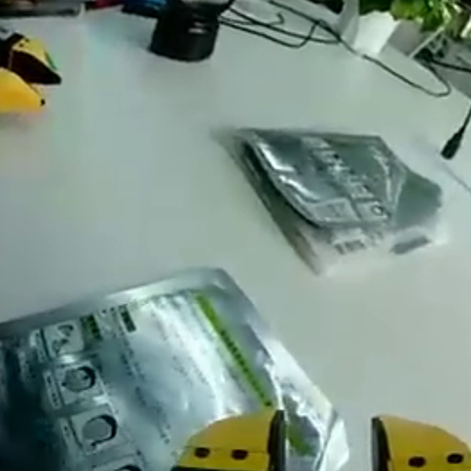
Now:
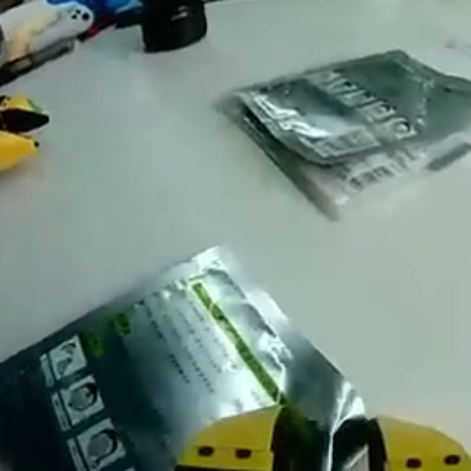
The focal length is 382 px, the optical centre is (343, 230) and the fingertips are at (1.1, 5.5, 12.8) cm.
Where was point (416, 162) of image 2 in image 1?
[384, 242]
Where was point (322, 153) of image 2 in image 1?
[314, 215]
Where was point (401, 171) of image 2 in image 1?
[372, 247]
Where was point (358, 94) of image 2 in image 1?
[344, 169]
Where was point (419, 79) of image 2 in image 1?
[394, 171]
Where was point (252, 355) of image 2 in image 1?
[249, 368]
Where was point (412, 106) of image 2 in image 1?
[387, 194]
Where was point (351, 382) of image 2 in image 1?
[332, 405]
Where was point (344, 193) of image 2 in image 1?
[328, 254]
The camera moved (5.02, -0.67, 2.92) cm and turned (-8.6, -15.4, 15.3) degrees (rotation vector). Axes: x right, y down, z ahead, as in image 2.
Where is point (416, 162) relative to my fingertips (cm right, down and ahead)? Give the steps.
Match in image 1: (384, 242)
Lens distortion: small
Corrected for the turn = (384, 242) rotated by (8.6, 15.4, -15.3) degrees = (487, 157)
Shift in x = 487 - 416 = 71 px
Pixels from centre = 487 - 343 = 144 px
Depth = (focal length * move right - pixels from centre * move ahead) / shift = (382 * 5.02 - 144 * 2.92) / 71 = (1917.64 - 420.48) / 71 = 1497.16 / 71 = 21.1 cm
Right of the camera = (x - centre x) * depth / focal length = (416 - 343) * 21.1 / 382 = 4.0 cm
Down from the camera = (y - centre y) * depth / focal length = (162 - 230) * 21.1 / 382 = -3.8 cm
Offset = (right, down, depth) - fingertips = (4.0, -3.8, 21.1) - (1.1, 5.5, 12.8) = (2.9, -9.3, 8.3) cm
If I closed now, would that point be between the fingertips? no
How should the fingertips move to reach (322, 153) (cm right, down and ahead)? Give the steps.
Match in image 1: (314, 215)
Lens distortion: small
Corrected for the turn = (314, 215) rotated by (8.6, 15.4, -15.3) degrees = (406, 151)
Shift in x = 406 - 322 = 84 px
Pixels from centre = 406 - 343 = 63 px
Depth = (focal length * move right - pixels from centre * move ahead) / shift = (382 * 5.02 - 63 * 2.92) / 84 = (1917.64 - 183.96) / 84 = 1733.68 / 84 = 20.6 cm
Right of the camera = (x - centre x) * depth / focal length = (322 - 343) * 20.6 / 382 = -1.1 cm
Down from the camera = (y - centre y) * depth / focal length = (153 - 230) * 20.6 / 382 = -4.2 cm
Offset = (right, down, depth) - fingertips = (-1.1, -4.2, 20.6) - (1.1, 5.5, 12.8) = (-2.2, -9.7, 7.8) cm
If I closed now, would that point be between the fingertips? no
